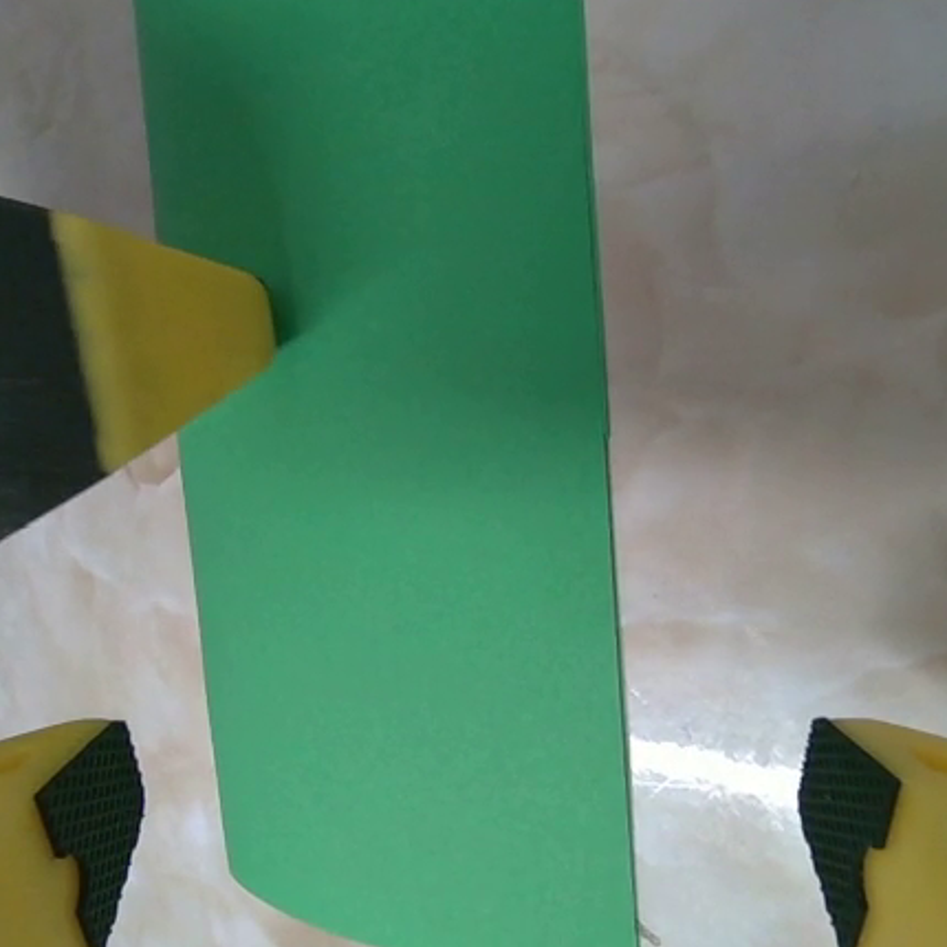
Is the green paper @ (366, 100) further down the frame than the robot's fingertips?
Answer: No.
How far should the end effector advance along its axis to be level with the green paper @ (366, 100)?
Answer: Roughly 8.4 cm.
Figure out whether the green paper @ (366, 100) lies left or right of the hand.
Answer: Going by the photo, left.
